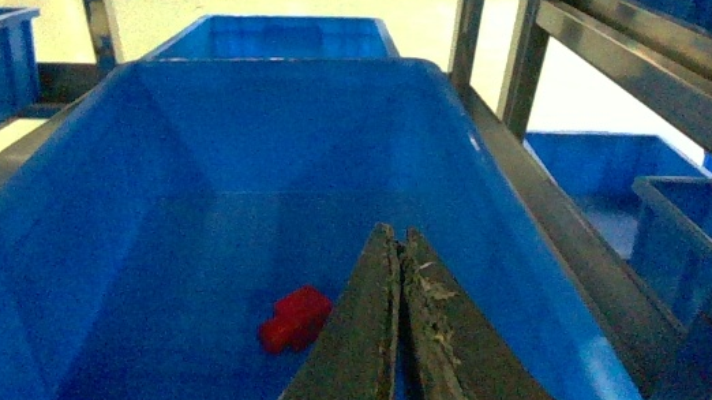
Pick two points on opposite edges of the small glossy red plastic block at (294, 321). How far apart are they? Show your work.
True size ≈ 5.9 cm
Opposite edges: (273, 354), (316, 289)
Size in the image = √((316 − 273)² + (354 − 289)²) = 78 px
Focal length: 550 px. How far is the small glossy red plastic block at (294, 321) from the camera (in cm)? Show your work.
Distance = focal length × true size / size in the image = 550 × 5.9 / 78 = 41.6 cm
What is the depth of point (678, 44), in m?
0.603
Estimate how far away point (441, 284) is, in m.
0.082
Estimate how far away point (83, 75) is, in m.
1.016
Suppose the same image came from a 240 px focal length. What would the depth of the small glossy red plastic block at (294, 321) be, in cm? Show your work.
Distance = focal length × true size / size in the image = 240 × 5.9 / 78 = 18.2 cm
